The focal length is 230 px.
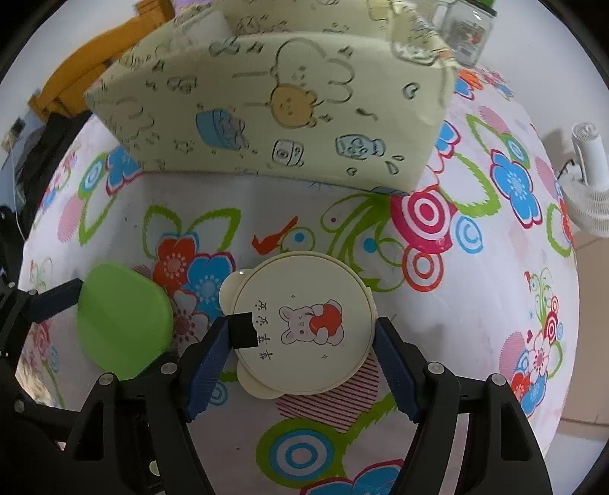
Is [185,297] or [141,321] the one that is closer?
[141,321]

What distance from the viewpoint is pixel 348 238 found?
136mm

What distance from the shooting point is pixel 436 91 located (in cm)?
5.9

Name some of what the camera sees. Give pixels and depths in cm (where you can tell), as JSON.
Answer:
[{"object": "pale yellow box", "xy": [266, 110], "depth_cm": 8.8}, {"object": "clear jar", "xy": [468, 27]}, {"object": "round cream lid", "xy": [304, 324], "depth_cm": 11.2}]

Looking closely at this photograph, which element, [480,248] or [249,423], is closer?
[249,423]

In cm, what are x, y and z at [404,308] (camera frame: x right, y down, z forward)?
(5.8, 2.8, 12.5)

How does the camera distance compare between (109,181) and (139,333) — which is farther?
(109,181)

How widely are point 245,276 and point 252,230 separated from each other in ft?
0.110

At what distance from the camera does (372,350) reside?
11.8 cm

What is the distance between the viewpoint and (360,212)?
0.141m

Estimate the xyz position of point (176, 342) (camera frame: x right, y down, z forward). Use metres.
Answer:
(-0.078, 0.050, 0.123)

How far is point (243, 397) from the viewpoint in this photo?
4.50 inches

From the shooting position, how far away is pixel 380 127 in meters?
0.085

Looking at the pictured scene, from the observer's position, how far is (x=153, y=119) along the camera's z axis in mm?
94

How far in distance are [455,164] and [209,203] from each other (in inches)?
7.57

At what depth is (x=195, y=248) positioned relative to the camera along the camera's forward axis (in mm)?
138

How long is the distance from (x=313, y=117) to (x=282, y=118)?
0.046 ft

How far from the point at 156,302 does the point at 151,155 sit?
0.340 ft
